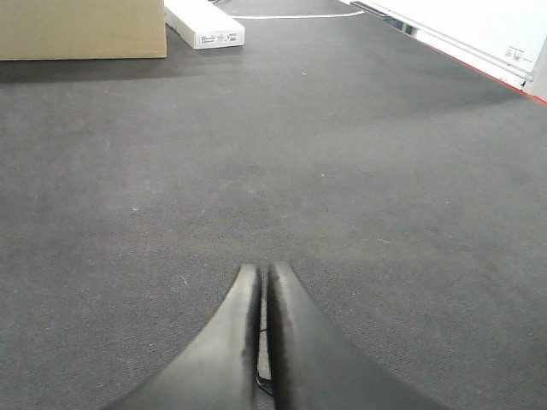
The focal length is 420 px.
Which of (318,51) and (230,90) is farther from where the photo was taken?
(318,51)

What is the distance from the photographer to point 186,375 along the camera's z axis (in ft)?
0.218

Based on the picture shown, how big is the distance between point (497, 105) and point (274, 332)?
980 millimetres

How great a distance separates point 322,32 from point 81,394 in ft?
3.823

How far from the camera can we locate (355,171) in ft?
2.155

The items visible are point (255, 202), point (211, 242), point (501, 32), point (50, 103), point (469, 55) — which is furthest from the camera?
point (469, 55)

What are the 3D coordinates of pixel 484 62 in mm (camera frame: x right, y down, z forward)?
(570, -319, 1098)

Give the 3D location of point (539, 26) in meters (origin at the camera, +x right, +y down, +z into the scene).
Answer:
(0.620, -0.359, 0.949)

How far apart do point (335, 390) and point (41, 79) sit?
939 millimetres

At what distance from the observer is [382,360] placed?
0.296m

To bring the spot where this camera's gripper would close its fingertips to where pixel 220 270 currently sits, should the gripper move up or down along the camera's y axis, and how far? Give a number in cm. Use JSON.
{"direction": "down", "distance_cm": 4.6}

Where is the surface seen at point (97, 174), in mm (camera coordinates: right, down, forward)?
(-236, -16, 601)

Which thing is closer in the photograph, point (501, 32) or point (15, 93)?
point (15, 93)

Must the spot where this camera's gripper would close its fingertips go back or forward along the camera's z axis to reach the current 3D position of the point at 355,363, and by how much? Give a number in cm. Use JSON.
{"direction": "back", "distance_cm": 5.0}

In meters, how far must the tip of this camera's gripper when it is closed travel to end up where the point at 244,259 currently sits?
0.288

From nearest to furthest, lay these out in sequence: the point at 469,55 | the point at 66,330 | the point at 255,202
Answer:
1. the point at 66,330
2. the point at 255,202
3. the point at 469,55

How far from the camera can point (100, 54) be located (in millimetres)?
947

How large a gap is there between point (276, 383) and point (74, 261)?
0.426 m

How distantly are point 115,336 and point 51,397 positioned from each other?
0.227 ft

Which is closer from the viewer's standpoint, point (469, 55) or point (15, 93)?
point (15, 93)

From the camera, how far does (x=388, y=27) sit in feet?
4.451

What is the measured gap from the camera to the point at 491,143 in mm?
766

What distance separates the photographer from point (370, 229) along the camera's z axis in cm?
54.4

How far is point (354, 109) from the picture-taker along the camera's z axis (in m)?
0.847

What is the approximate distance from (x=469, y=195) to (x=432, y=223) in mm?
107

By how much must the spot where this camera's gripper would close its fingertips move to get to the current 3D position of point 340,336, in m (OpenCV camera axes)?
(0.015, -0.001, -0.039)

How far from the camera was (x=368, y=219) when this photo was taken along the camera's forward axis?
560 mm
